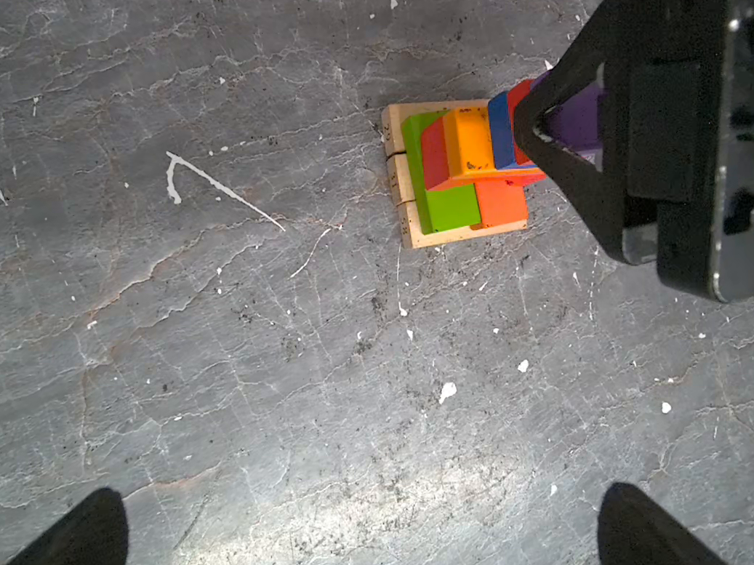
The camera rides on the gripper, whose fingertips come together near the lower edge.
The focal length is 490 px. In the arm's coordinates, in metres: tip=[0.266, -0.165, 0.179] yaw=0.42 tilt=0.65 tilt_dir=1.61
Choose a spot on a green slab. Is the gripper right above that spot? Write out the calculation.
Green slab: at (450, 211)
Spot straight below the gripper: (271, 390)
Error right in the picture ≈ 0.089 m
Error up in the picture ≈ 0.087 m
Picture right, in the arm's axes = (cos(yaw), sin(yaw)) = (cos(0.42), sin(0.42)) = (0.913, 0.408)
Picture up, in the arm's axes = (-sin(yaw), cos(yaw)) = (-0.408, 0.913)
Move = error right × picture right + error up × picture up = 0.089 × (0.913, 0.408) + 0.087 × (-0.408, 0.913) = (0.046, 0.116) m
New position = tip + move = (0.266, -0.165) + (0.046, 0.116) = (0.312, -0.049) m
Distance to move = √(0.046² + 0.116²) = 0.125 m
Lined up (within 0.02 m)? 0.125 ≥ 0.02, so no
